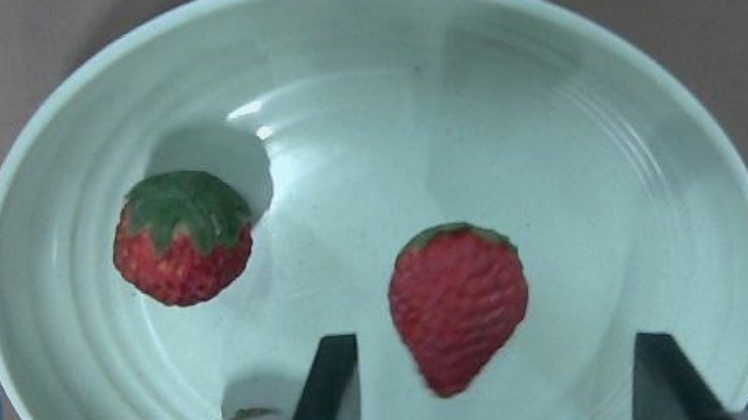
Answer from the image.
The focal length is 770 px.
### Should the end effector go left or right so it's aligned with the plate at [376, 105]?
left

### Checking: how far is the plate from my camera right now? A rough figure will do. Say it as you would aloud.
eighteen centimetres

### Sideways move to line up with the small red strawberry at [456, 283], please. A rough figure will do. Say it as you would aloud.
one centimetre left

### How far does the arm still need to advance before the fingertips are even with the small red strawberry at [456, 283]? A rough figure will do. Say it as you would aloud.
three centimetres

